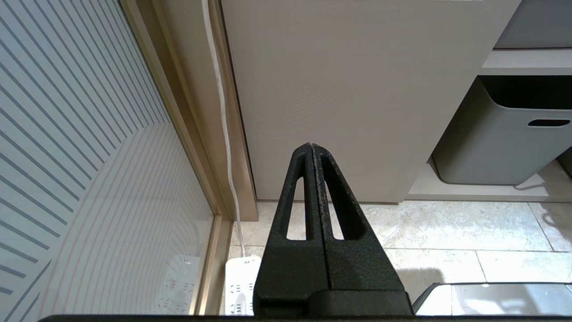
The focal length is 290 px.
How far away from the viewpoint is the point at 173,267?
473 millimetres

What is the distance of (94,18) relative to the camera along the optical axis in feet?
0.88

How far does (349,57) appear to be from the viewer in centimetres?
45.4

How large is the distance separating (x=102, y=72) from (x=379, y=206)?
2.410ft

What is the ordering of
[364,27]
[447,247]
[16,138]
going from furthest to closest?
1. [447,247]
2. [364,27]
3. [16,138]

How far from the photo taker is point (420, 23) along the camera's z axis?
1.329 feet

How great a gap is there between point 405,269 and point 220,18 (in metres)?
0.68

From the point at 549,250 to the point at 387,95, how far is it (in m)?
0.65

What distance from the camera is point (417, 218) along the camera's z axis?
0.80 metres

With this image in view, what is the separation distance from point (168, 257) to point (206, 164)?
0.19 m

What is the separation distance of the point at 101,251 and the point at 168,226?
153mm

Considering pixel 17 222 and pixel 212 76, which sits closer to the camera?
pixel 17 222

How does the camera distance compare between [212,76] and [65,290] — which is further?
[212,76]

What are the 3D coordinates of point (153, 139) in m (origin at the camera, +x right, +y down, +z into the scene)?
(-0.173, -0.034, 0.388)

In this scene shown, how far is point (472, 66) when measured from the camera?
1.499 feet

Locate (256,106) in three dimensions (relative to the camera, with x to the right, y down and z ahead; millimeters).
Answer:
(-51, -111, 549)

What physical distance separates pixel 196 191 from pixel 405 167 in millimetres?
474

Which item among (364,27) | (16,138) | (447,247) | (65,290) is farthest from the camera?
(447,247)

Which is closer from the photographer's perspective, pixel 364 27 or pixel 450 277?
pixel 364 27

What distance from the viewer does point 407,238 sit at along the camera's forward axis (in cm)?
76.3

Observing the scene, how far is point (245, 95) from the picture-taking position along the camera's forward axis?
526mm

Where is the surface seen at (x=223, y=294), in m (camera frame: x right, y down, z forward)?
(-0.138, 0.300, 0.672)

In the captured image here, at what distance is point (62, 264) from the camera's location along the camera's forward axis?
248 millimetres
